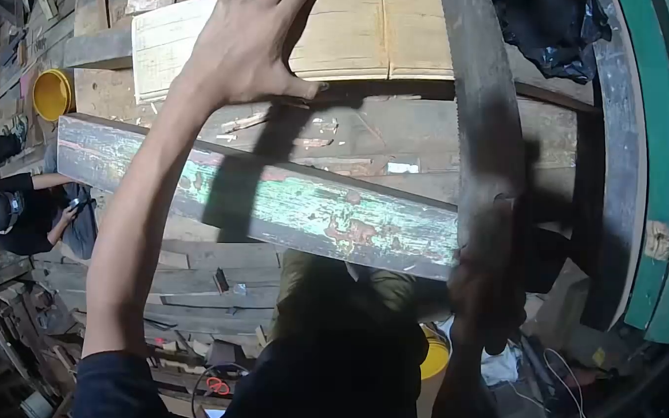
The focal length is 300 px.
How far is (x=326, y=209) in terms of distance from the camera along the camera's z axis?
39.8 cm

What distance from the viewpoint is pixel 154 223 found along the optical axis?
0.241 meters

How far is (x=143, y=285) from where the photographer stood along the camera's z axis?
243mm

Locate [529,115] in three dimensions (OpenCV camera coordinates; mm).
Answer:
(320, -140, 400)

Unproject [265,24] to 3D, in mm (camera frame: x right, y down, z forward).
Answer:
(-56, -152, 212)

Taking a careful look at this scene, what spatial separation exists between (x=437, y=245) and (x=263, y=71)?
326 mm

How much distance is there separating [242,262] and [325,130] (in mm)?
1154

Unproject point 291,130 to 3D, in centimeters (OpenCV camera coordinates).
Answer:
(-5.9, -11.0, 41.3)

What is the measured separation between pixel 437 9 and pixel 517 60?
0.127 meters

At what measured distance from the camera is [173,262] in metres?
1.422

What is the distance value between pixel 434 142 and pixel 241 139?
0.285 m

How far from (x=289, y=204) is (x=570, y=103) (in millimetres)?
413

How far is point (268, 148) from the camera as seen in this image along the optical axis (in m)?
0.422

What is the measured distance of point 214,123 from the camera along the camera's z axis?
15.96 inches

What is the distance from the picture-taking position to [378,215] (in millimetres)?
400

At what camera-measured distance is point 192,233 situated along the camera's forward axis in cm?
46.5

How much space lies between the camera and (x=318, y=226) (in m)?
0.405
